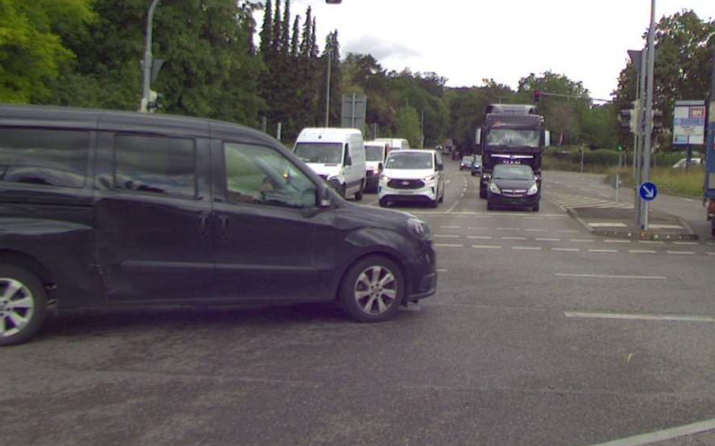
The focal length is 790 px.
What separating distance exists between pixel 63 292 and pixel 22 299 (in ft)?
1.31

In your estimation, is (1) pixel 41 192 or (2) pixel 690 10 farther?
(2) pixel 690 10

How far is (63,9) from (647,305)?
35.9 meters

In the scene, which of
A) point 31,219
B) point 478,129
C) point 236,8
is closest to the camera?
point 31,219

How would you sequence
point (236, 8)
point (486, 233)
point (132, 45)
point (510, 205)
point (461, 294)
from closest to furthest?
point (461, 294) < point (486, 233) < point (510, 205) < point (132, 45) < point (236, 8)

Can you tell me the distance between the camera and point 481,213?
22.8m

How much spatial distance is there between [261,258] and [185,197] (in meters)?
0.82

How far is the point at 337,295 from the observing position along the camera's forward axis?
23.7 feet

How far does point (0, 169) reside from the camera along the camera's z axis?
6180 mm

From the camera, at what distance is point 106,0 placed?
1785 inches

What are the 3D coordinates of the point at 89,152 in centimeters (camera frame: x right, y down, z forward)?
(-217, -56, 657)

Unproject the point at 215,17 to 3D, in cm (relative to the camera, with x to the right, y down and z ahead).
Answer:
(-875, -1236, 4908)

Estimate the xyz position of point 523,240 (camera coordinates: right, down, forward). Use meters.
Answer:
(3.21, 0.32, 15.05)

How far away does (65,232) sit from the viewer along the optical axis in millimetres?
6364

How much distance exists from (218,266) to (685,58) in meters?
49.5

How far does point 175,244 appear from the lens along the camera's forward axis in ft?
21.9

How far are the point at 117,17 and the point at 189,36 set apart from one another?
4338mm

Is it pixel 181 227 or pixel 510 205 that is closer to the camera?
pixel 181 227

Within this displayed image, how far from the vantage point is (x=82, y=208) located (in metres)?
6.40

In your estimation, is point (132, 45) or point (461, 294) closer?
point (461, 294)

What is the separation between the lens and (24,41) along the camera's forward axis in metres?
35.5

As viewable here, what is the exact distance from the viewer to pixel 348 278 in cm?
732

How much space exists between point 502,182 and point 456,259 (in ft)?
44.2
